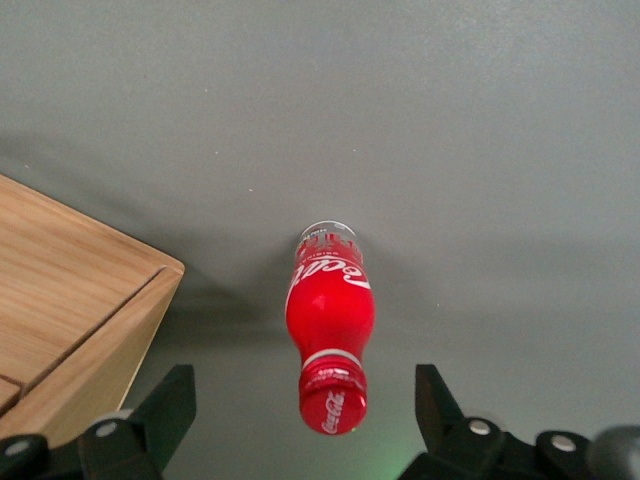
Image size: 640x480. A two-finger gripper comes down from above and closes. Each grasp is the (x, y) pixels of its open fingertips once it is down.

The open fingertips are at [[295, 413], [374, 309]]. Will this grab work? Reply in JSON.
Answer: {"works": true}

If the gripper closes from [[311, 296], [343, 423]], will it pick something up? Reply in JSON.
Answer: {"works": true}

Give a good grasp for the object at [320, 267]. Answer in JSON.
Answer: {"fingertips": [[275, 353], [384, 346]]}

